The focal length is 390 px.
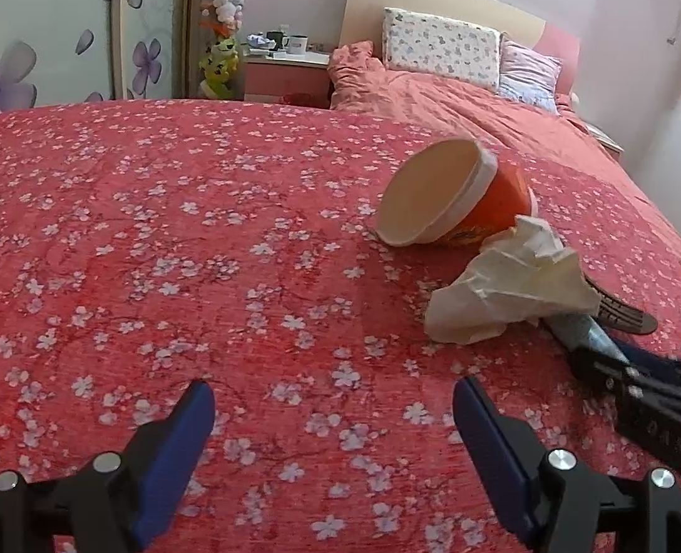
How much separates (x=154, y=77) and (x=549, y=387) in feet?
6.268

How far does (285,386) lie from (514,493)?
0.339 feet

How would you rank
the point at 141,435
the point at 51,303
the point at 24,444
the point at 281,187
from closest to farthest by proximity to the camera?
the point at 141,435 < the point at 24,444 < the point at 51,303 < the point at 281,187

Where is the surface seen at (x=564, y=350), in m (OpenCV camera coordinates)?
(0.131, 0.042, 0.193)

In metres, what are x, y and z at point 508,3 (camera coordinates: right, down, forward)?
(0.965, -1.583, 1.641)

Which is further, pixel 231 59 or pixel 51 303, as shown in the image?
pixel 231 59

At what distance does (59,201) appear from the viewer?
0.688 ft

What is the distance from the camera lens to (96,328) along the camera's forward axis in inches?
5.91

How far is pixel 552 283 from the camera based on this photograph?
0.555 ft

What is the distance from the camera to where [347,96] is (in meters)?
1.290

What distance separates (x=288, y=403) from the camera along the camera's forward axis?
0.478 feet

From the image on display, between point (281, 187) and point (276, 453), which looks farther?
point (281, 187)

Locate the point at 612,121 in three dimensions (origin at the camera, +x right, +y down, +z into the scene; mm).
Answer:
(1978, -1154, 2116)

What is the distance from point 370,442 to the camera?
0.457 feet

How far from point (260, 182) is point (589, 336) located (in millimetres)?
230

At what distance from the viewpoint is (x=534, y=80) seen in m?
1.766

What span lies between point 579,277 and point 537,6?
2413mm

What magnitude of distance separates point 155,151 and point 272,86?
165.2cm

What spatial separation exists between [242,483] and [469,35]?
214.5 cm

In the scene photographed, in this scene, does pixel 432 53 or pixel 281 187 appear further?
pixel 432 53

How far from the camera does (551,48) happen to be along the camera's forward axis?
5.735ft

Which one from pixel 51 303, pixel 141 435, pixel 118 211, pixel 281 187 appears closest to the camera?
pixel 141 435

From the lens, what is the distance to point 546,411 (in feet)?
0.529
